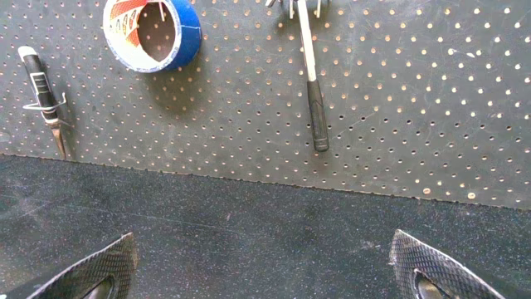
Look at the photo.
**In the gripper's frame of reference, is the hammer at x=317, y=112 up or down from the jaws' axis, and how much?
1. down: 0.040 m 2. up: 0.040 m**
1

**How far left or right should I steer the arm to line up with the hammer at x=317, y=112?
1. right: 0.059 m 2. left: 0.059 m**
1

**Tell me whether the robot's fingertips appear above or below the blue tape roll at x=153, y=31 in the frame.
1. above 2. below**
2

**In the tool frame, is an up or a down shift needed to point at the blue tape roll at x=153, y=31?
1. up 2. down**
1

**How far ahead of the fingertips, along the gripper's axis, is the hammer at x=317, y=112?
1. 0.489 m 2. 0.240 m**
2

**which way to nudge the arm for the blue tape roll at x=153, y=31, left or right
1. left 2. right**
1

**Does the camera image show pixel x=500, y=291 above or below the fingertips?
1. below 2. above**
1

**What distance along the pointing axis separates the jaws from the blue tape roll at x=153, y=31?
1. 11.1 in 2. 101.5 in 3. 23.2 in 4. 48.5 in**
1

